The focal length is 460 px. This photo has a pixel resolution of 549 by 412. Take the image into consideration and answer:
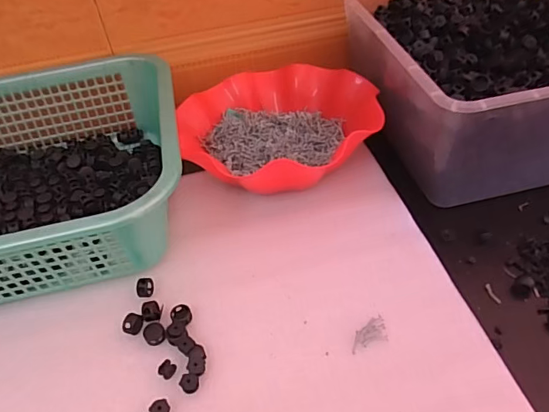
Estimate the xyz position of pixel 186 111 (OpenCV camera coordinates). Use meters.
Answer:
(-0.105, -0.113, 0.545)

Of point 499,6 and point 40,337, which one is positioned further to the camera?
point 499,6

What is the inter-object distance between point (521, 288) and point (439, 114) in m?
0.167

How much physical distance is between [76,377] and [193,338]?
97mm

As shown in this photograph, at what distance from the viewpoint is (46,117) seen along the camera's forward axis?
0.580 meters

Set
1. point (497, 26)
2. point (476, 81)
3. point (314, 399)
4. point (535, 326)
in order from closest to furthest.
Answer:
1. point (314, 399)
2. point (535, 326)
3. point (476, 81)
4. point (497, 26)

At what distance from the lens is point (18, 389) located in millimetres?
367

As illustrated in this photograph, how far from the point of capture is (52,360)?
0.381m

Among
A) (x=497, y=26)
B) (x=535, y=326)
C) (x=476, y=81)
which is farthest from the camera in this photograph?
(x=497, y=26)

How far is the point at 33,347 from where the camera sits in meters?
0.391

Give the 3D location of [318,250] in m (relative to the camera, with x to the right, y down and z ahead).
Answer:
(0.041, 0.042, 0.433)

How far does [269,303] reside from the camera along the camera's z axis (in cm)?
39.9

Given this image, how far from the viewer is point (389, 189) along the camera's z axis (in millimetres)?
474

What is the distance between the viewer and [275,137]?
51.0 centimetres

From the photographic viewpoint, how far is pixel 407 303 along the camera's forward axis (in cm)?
38.2

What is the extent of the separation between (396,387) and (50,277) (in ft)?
0.991

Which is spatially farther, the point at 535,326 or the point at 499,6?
the point at 499,6

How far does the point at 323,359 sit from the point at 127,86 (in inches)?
16.13

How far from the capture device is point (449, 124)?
1.260ft

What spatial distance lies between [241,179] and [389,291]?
0.175 m

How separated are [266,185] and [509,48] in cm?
33.0

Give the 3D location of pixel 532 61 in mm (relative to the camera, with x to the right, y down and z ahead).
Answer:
(272, -152, 483)

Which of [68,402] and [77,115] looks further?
[77,115]
